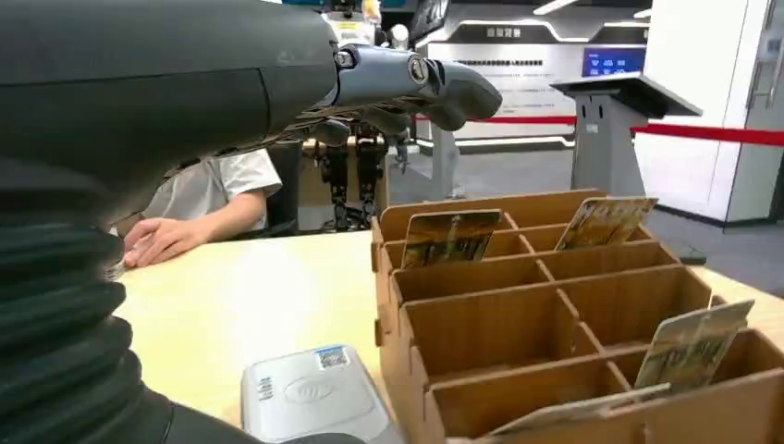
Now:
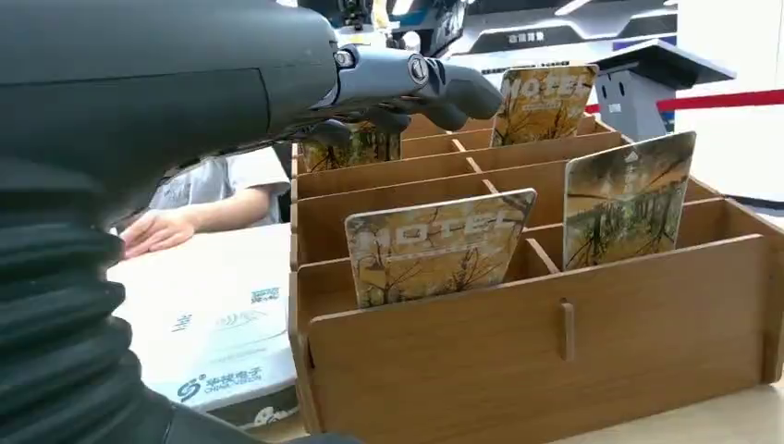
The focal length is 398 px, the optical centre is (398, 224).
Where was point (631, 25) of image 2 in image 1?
[603, 32]
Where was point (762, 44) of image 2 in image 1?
[717, 73]
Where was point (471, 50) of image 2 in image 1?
[450, 39]
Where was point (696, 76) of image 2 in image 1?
[668, 108]
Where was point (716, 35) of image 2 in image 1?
[680, 58]
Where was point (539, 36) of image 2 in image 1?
[516, 33]
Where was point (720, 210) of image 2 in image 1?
[747, 337]
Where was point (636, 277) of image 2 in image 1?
[696, 407]
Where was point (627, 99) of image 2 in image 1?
[604, 122]
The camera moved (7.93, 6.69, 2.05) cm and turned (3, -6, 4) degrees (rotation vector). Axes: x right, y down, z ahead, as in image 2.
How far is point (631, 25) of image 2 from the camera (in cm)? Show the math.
Match in image 1: (603, 32)
Lens distortion: small
With the camera's turn undone = (603, 32) rotated by (-3, 6, -4) degrees = (639, 31)
Parallax in x = 639 − 631 = 8 px, too small to triangulate
Estimated depth ≈ 447.6 cm
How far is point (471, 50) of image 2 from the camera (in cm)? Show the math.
Match in image 1: (450, 39)
Lens distortion: small
With the camera's turn undone = (450, 39) rotated by (-3, 6, -4) degrees = (479, 56)
Parallax in x = 479 − 471 = 8 px, too small to triangulate
Estimated depth ≈ 455.2 cm
